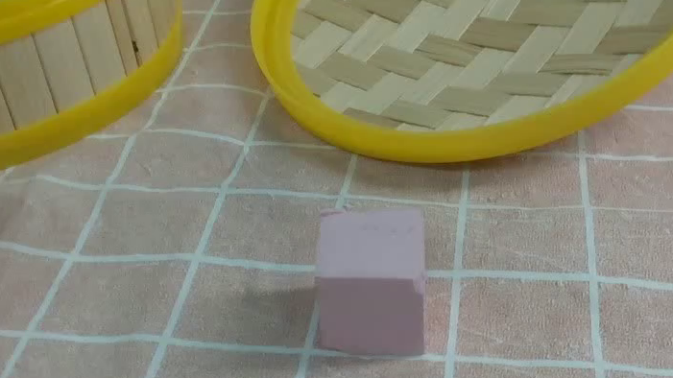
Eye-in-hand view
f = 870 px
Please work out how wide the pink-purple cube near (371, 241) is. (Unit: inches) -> approx. 1.3 inches
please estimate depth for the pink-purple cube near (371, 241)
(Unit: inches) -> approx. 10.8 inches
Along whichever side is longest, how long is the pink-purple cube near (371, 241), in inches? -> approx. 1.8 inches
